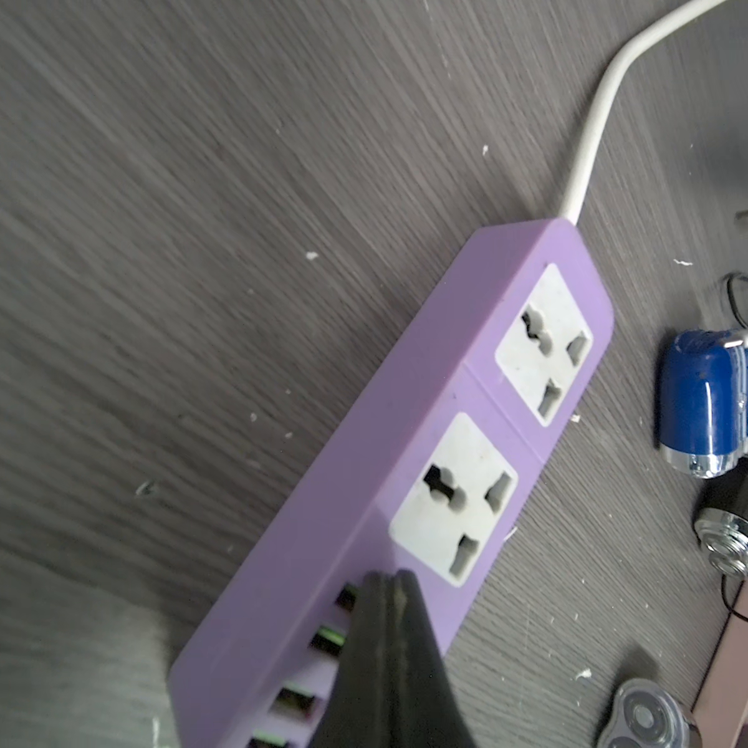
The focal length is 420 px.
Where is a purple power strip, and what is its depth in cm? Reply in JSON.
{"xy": [326, 541], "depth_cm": 8.8}
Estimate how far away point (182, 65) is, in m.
0.087
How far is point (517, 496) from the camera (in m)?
0.109
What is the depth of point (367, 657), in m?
0.069
